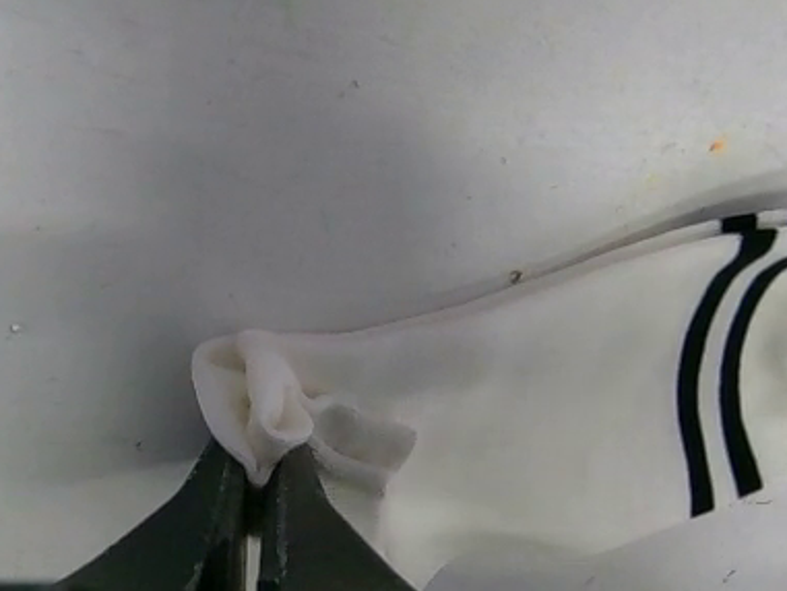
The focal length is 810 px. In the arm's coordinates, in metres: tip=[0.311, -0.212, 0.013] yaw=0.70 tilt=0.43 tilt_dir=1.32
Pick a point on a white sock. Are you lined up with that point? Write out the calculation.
White sock: at (587, 408)
Going straight down, the gripper lands at: (257, 430)
Offset right in the picture ≈ 0.076 m
Offset up in the picture ≈ -0.015 m, ignoring height (the point only appears above the landing spot because of the viewpoint)
Picture right, in the arm's axes = (cos(yaw), sin(yaw)) = (cos(0.70), sin(0.70)) = (0.765, 0.644)
Picture up, in the arm's axes = (-sin(yaw), cos(yaw)) = (-0.644, 0.765)
Move = offset right × picture right + offset up × picture up = 0.076 × (0.765, 0.644) + (-0.015) × (-0.644, 0.765) = (0.068, 0.037) m
New position = tip + move = (0.311, -0.212) + (0.068, 0.037) = (0.379, -0.175) m
Length of the move = √(0.068² + 0.037²) = 0.077 m
Lined up (within 0.02 m)? 0.077 ≥ 0.02, so no
